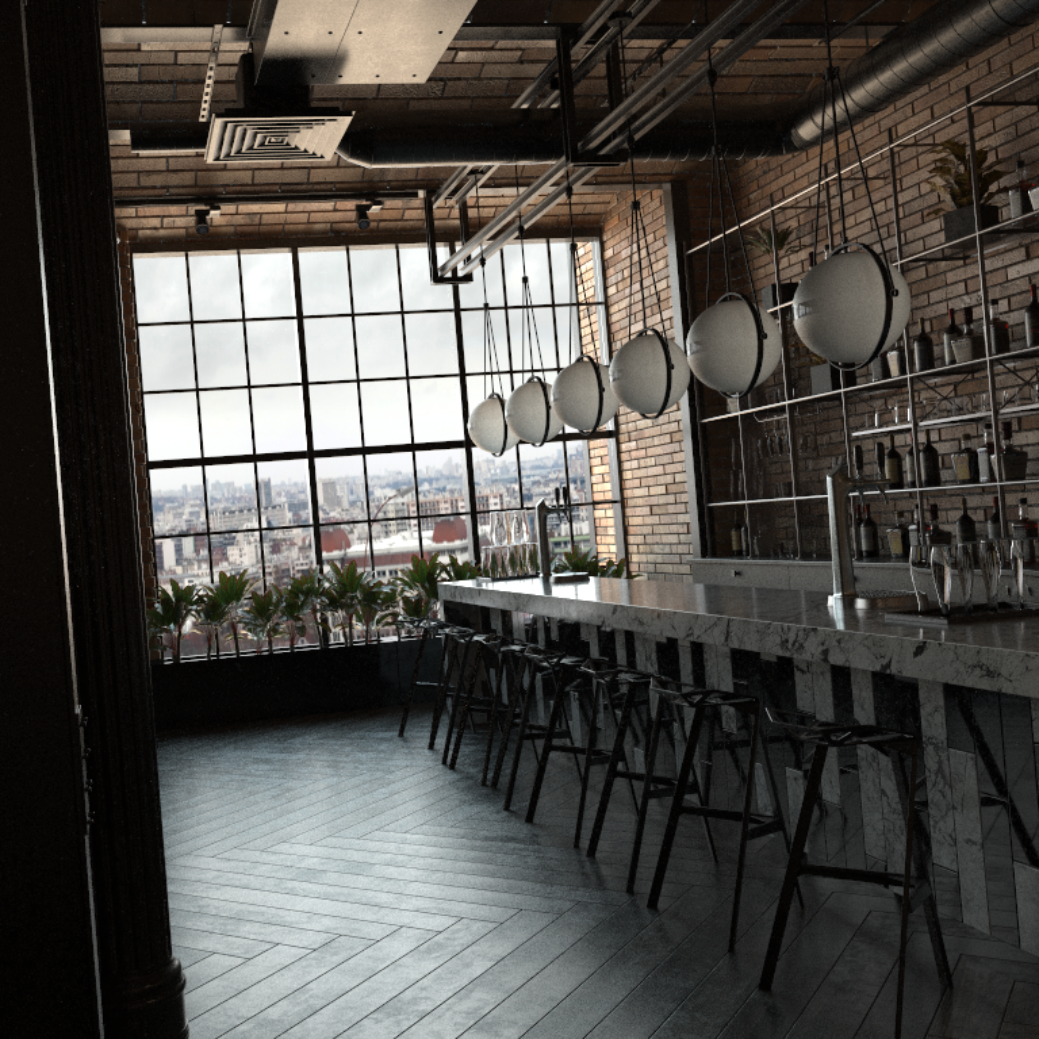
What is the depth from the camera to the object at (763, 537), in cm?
778.3
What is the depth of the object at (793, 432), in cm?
719.9
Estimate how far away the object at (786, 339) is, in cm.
720.4
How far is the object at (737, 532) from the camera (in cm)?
812.9
